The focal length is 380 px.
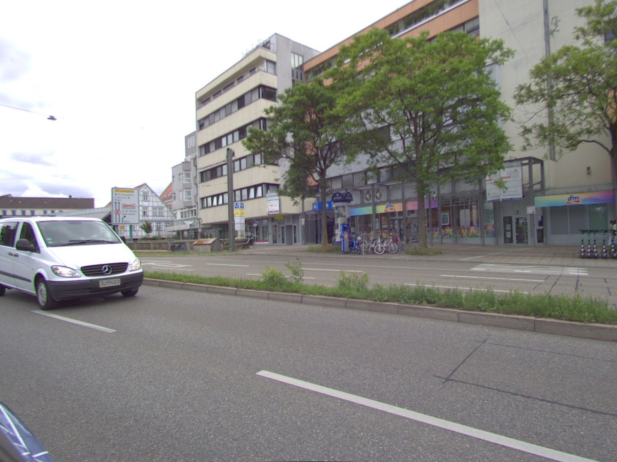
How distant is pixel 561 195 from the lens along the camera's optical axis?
2414cm

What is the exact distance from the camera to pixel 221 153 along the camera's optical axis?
5248 cm

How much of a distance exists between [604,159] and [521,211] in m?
6.38

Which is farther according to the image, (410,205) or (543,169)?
(410,205)

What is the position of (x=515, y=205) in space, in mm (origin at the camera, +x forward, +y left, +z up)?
(28130, -15279, 1801)

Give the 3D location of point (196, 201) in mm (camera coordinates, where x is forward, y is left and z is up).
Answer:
(60507, 17615, 4502)

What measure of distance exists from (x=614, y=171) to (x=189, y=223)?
179 ft

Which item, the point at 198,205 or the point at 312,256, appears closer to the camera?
the point at 312,256

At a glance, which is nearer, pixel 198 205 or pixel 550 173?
pixel 550 173

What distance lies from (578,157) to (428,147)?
1363cm

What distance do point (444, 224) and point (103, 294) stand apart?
93.7 ft

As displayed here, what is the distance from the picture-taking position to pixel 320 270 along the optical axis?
16.0 meters

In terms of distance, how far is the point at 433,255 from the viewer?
21498mm

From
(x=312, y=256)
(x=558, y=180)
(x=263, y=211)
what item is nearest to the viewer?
(x=312, y=256)

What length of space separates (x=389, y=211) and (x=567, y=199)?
44.1 feet

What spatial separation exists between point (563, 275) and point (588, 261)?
4.48 metres

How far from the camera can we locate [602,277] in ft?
41.2

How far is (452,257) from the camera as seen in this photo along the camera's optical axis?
20.4 metres

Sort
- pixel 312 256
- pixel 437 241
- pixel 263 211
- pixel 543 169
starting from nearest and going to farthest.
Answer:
pixel 312 256 → pixel 543 169 → pixel 437 241 → pixel 263 211

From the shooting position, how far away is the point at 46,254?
8.18m

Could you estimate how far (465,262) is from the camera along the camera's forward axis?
18121 mm

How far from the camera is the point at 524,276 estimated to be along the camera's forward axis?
42.1 feet

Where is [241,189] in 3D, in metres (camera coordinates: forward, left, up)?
(48.82, 8.51, 5.08)
